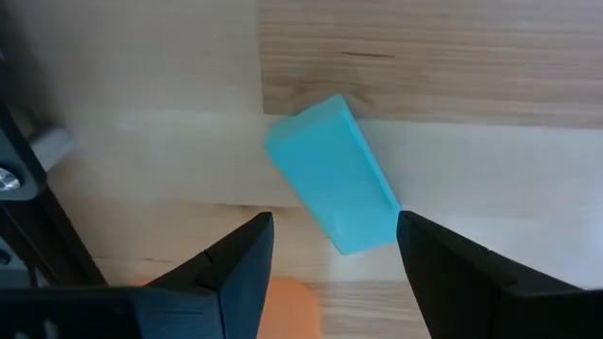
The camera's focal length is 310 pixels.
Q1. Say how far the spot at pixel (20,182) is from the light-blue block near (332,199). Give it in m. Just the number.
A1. 0.105

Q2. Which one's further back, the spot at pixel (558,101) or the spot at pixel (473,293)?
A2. spot at pixel (558,101)

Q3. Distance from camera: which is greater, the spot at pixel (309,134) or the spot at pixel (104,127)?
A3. spot at pixel (104,127)

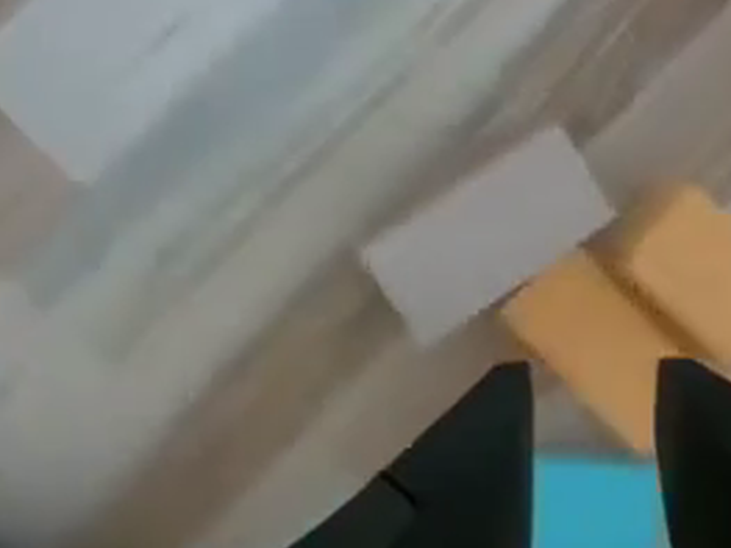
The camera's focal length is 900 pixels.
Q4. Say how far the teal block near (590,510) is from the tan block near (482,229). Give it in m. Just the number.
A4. 0.089

